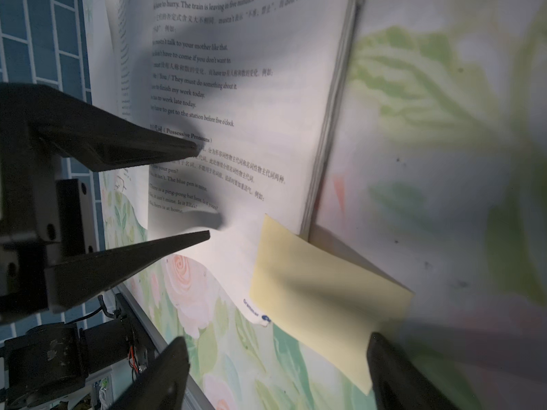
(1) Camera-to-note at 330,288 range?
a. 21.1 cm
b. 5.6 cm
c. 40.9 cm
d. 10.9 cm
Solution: d
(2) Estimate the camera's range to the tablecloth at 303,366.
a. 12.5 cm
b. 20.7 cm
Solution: a
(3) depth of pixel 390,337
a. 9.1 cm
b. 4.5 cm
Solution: a
